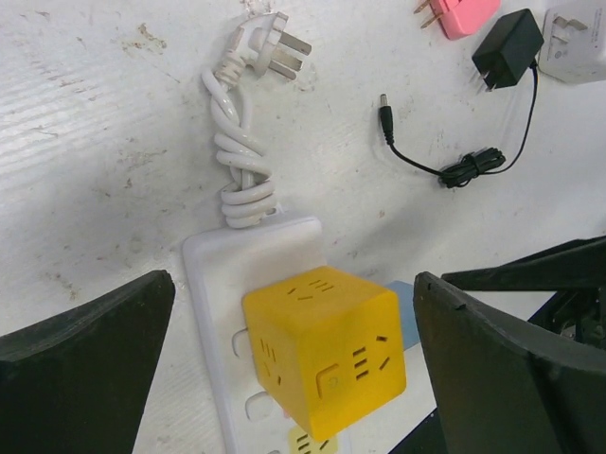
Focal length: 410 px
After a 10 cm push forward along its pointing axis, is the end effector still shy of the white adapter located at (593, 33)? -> yes
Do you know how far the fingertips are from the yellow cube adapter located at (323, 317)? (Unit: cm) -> about 4.3 cm
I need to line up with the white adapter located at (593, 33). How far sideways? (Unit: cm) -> right: 23.4 cm
